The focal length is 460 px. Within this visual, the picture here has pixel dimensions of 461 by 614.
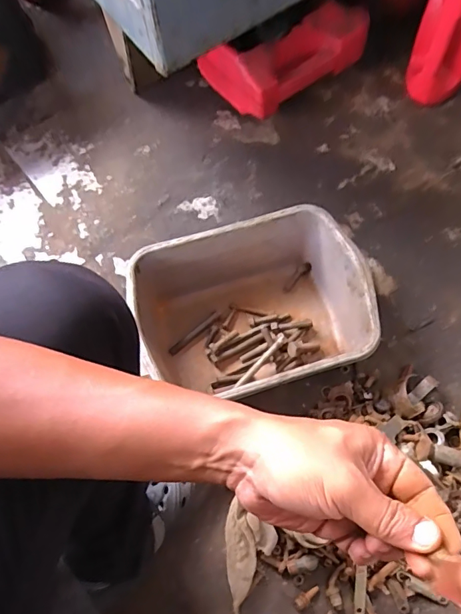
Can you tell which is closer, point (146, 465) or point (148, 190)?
point (146, 465)

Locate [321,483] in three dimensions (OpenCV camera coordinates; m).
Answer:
(0.049, 0.096, 0.224)

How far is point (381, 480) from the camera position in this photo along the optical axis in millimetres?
248

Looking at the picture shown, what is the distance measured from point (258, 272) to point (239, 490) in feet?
1.911

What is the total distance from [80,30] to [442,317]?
2.897 ft

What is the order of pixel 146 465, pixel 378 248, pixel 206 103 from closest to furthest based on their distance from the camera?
pixel 146 465 → pixel 378 248 → pixel 206 103

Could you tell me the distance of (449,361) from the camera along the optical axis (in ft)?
2.411

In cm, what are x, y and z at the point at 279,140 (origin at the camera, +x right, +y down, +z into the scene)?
(10.1, -28.1, 95.7)

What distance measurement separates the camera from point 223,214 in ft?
2.889

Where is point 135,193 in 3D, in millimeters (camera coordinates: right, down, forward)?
(-161, -176, 914)

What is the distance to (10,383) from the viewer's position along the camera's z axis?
0.857 ft

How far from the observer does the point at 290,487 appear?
22.8 cm

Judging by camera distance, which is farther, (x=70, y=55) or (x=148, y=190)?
(x=70, y=55)

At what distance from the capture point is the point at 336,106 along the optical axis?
0.971 metres

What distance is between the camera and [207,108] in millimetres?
976

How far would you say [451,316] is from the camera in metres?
0.766

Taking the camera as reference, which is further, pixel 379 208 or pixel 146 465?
pixel 379 208

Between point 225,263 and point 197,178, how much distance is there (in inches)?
8.33

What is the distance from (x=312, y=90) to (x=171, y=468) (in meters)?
0.882

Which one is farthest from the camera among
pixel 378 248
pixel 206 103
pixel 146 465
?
pixel 206 103

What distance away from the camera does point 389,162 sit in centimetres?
90.8

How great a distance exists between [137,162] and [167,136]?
7.6cm

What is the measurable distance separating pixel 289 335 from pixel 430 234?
315 millimetres
